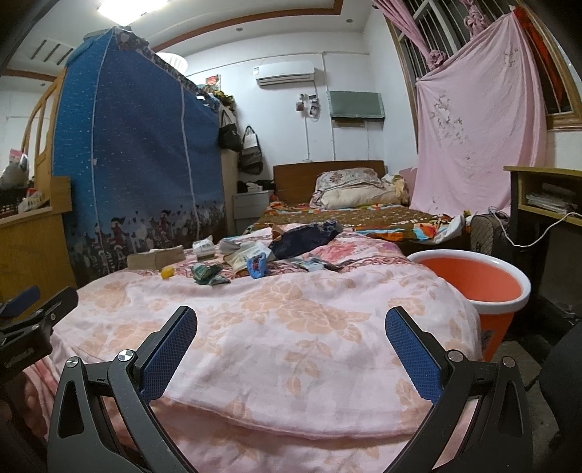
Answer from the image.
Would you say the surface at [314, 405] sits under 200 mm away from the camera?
yes

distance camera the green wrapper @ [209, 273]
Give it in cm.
The green wrapper @ [209, 273] sits about 29.5 cm away.

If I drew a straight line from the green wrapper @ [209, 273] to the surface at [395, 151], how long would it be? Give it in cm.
Close to 270.8 cm.

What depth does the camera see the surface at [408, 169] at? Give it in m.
2.041 m.

